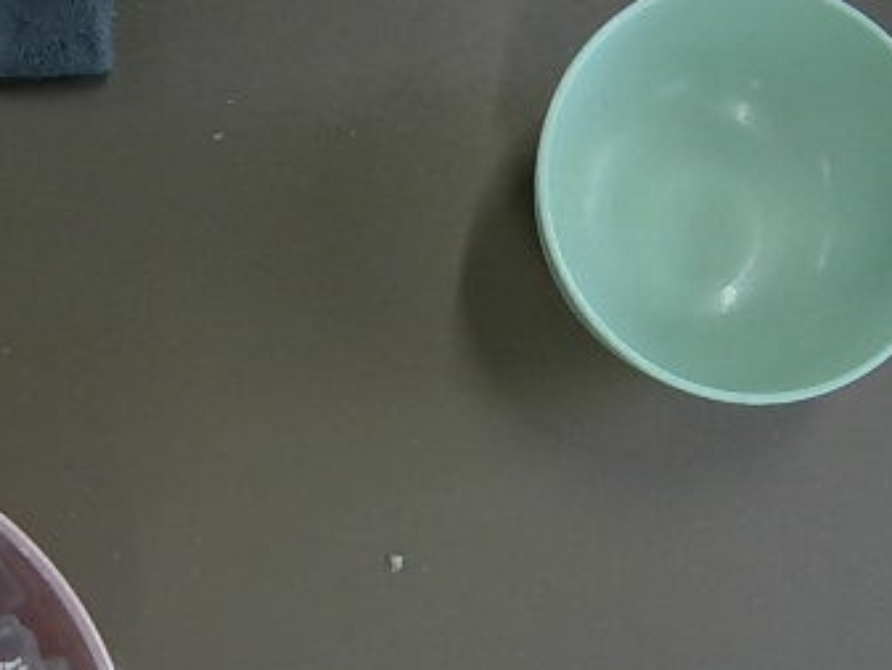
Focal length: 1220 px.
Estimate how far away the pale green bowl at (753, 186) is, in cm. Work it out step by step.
True span ~ 13.0 cm
Edge pixels: (656, 373), (841, 4)
Apparent span = sqrt((841 - 656)**2 + (373 - 4)**2) = 413 px
Distance = focal length * true span / apparent span = 1220 * 13.0 / 413 = 38.4 cm
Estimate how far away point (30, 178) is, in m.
0.410
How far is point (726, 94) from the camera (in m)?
0.412
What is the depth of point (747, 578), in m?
0.423
